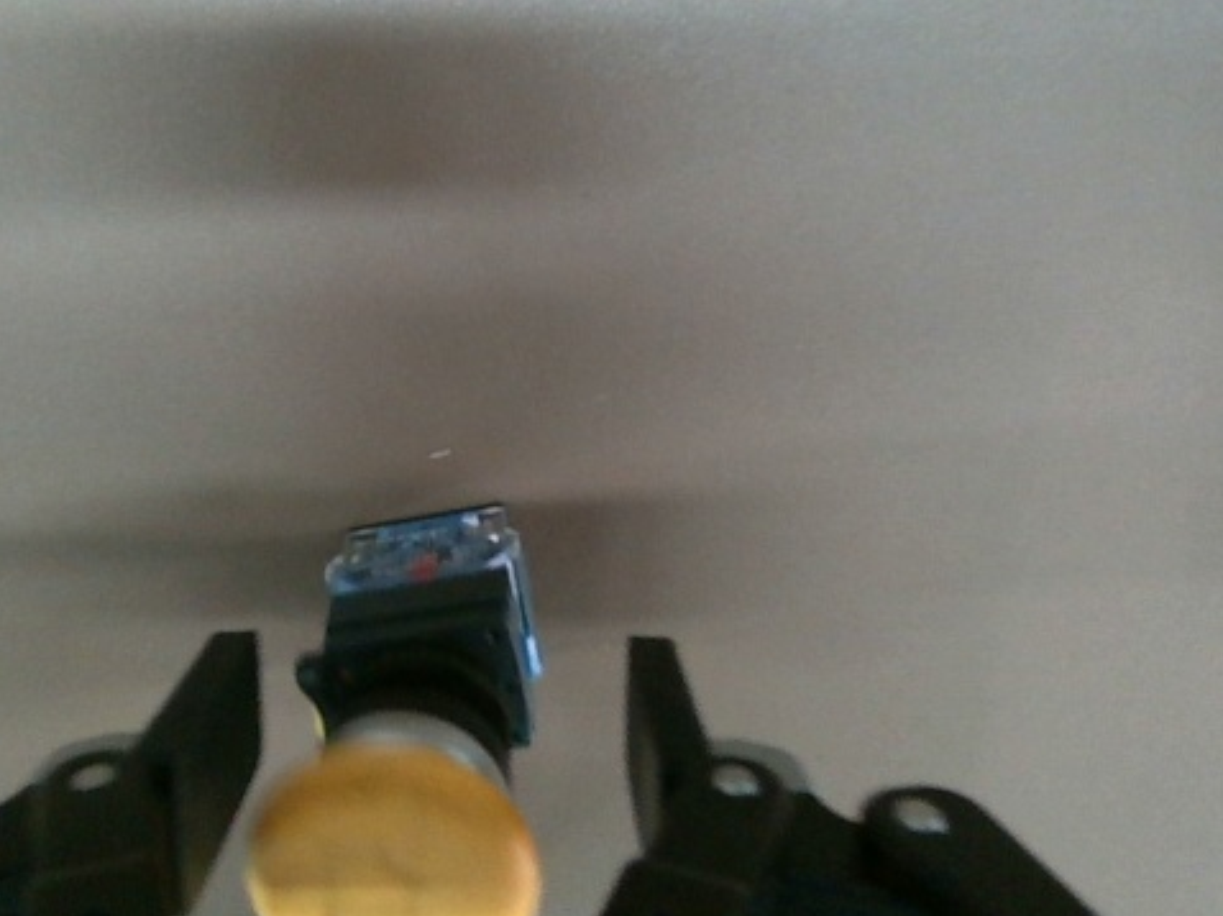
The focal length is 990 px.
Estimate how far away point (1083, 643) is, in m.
0.21
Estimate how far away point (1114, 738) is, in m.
0.22
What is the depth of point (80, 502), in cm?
19.0
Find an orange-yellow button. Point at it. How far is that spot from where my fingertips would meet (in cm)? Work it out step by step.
Where the fingertips would meet: pixel (450, 689), depth ≈ 16.4 cm
Orange-yellow button: pixel (387, 843), depth ≈ 12.4 cm
Ahead = object depth - fingertip depth = 12.4 - 16.4 = -4.0 cm
Right of the fingertips ≈ -0.5 cm
Down from the fingertips ≈ 0.5 cm
Distance = sqrt(ahead^2 + right^2 + down^2) = sqrt((-4.0)^2 + (-0.5)^2 + 0.5^2) = 4.1 cm
